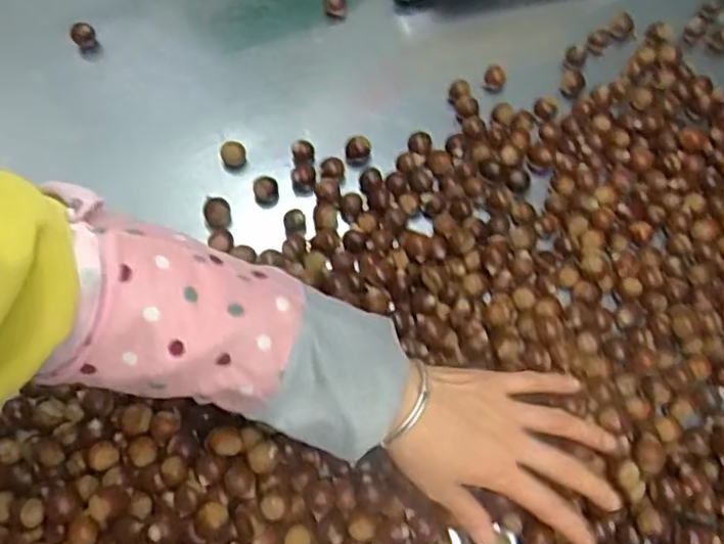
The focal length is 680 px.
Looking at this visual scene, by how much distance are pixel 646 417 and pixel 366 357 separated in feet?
0.858

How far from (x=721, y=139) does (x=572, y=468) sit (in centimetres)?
36.0

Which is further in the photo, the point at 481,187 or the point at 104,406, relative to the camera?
the point at 481,187

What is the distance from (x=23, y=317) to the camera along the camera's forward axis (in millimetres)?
307

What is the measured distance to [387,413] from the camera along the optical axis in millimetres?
412

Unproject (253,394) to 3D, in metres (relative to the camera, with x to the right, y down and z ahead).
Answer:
(-0.062, 0.070, 0.386)

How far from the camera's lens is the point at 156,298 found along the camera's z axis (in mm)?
353

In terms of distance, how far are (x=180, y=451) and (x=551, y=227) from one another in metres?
0.357

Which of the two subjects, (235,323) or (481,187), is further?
(481,187)

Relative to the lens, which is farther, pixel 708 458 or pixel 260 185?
pixel 260 185

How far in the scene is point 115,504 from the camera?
460mm

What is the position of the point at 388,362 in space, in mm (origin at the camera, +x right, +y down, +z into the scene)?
(16, 54, 403)

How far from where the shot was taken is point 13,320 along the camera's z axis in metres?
0.306

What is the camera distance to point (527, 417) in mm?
477

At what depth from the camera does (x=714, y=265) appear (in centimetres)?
58.3

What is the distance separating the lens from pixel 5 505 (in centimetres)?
47.3

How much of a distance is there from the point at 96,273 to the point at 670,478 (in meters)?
0.422

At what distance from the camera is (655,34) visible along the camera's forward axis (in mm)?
676

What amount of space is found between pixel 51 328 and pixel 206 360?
3.23 inches

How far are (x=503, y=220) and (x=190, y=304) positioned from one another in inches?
13.16

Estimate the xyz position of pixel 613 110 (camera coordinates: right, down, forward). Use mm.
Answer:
(244, -157, 660)

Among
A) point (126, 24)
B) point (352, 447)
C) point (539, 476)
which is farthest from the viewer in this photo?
point (126, 24)

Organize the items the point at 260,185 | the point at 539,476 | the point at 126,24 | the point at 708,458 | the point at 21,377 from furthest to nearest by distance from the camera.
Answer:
the point at 126,24 → the point at 260,185 → the point at 708,458 → the point at 539,476 → the point at 21,377
